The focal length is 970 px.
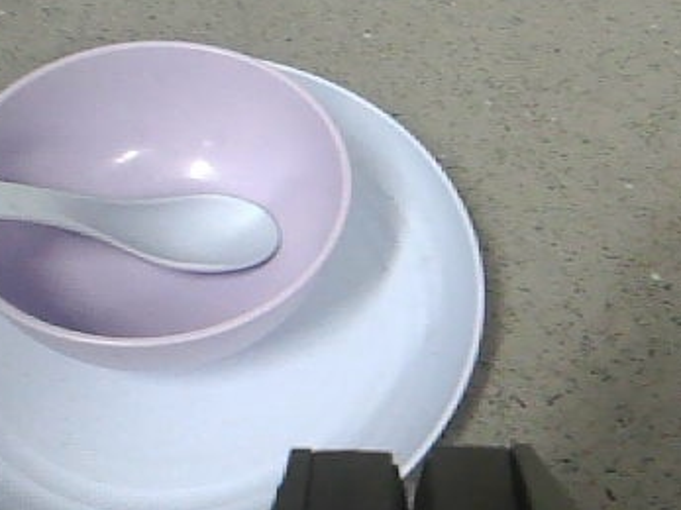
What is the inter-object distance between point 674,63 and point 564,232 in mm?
128

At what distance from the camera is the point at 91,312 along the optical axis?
1.171 feet

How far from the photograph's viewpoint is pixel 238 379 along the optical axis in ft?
1.149

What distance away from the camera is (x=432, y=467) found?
0.110 meters

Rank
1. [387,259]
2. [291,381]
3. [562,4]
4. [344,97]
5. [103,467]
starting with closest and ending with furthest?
[103,467] → [291,381] → [387,259] → [344,97] → [562,4]

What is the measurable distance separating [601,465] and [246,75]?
0.194 metres

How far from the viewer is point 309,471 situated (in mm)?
107

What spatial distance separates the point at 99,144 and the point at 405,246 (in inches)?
4.86

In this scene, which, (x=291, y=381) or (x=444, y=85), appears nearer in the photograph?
(x=291, y=381)

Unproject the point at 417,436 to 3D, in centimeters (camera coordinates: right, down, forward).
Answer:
(2.5, 6.0, 31.8)

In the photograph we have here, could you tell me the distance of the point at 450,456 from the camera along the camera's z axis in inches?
4.40

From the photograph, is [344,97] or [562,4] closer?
[344,97]

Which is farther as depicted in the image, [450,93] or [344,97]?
[450,93]

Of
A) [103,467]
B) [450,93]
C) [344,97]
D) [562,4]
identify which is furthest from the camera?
[562,4]

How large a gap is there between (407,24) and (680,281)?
0.184 metres

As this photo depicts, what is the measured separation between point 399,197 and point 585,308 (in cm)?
8.7

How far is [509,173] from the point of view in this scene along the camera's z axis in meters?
0.423

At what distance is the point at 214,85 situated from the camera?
1.232 ft

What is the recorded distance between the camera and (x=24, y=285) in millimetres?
343

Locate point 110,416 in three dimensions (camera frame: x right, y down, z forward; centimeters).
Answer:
(-7.8, 5.5, 34.1)

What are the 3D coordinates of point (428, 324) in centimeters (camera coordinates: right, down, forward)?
(3.3, 2.6, 36.3)

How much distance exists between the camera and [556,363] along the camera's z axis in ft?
1.205

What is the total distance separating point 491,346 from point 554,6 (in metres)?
0.207
